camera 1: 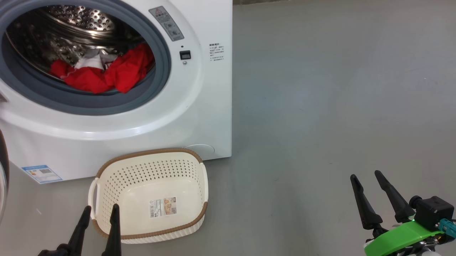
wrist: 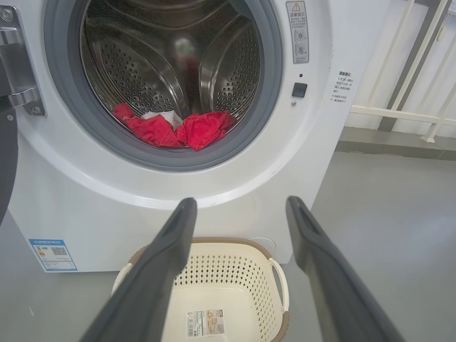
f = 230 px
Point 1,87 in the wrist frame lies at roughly 296 mm from the camera.
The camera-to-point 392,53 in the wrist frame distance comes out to 1257 mm.
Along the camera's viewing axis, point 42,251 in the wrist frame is 491 mm out.
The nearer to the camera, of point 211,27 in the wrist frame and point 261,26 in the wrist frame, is point 261,26 in the wrist frame.
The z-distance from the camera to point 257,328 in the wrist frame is 476 mm.
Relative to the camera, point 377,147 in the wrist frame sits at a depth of 1369 mm.
